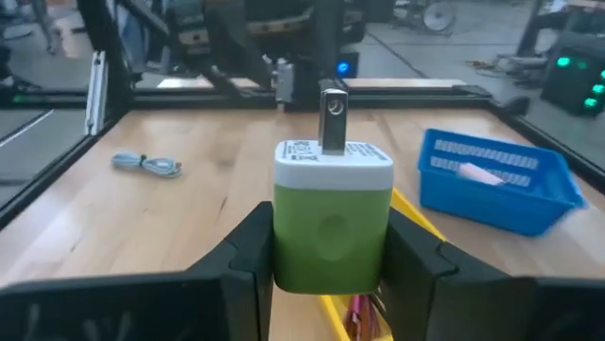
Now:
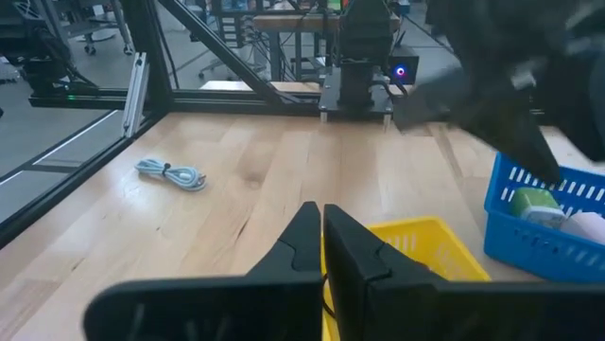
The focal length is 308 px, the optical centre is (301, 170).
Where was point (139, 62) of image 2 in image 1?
[98, 62]
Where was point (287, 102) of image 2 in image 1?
[247, 96]
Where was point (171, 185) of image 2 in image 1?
[150, 174]
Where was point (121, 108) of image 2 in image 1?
[76, 108]
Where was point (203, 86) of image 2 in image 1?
[161, 84]
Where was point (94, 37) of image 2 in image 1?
[6, 34]
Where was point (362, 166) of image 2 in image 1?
hidden
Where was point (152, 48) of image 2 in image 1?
[111, 47]
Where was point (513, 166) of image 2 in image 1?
[437, 138]
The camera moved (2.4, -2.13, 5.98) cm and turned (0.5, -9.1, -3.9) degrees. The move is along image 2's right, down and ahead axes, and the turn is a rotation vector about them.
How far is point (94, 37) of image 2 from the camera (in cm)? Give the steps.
Match in image 1: (6, 34)
Lens distortion: small
Without the rotation = (6, 34) rotated by (-0.5, 9.1, 3.9) degrees = (97, 37)
Parallax in x = 97 − 94 = 3 px, too small to triangulate
Depth ≈ 411.0 cm
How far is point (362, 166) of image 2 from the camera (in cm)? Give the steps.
Match in image 1: hidden, so can't triangulate
Depth ≈ 40.8 cm
